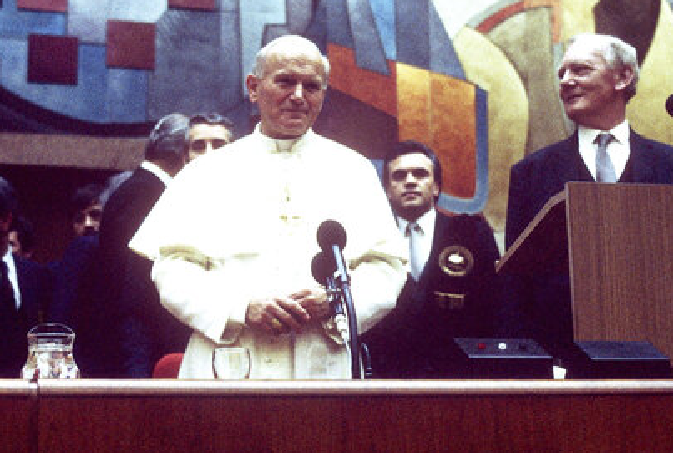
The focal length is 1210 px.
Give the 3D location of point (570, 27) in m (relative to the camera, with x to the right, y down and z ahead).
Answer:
(1.31, -1.11, 6.66)

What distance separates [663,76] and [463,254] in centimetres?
337

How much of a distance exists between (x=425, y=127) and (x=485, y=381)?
4.63m

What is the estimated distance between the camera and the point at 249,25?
6.40 meters

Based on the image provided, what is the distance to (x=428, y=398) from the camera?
183cm

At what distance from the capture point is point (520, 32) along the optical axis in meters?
6.64

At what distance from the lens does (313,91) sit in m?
2.93

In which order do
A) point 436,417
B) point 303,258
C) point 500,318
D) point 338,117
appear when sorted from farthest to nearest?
point 338,117, point 500,318, point 303,258, point 436,417

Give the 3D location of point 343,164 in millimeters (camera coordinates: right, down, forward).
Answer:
(17, -153, 2989)

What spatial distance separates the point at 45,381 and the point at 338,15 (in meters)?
4.96

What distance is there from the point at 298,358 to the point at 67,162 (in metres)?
3.61

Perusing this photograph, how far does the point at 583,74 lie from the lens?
3.32 meters

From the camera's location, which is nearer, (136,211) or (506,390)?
(506,390)

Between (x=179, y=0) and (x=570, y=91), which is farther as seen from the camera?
(x=179, y=0)

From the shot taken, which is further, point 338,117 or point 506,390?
point 338,117

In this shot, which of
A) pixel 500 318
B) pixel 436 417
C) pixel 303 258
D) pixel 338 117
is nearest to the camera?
pixel 436 417

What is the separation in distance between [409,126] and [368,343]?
9.45 feet

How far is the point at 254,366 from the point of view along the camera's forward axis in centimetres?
276

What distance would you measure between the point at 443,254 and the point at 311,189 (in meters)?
0.91

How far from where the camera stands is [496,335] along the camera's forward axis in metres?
3.62

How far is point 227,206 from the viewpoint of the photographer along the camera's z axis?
2.89 metres

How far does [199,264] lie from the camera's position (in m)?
2.84

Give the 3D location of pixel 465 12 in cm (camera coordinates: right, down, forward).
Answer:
(71, -118, 662)
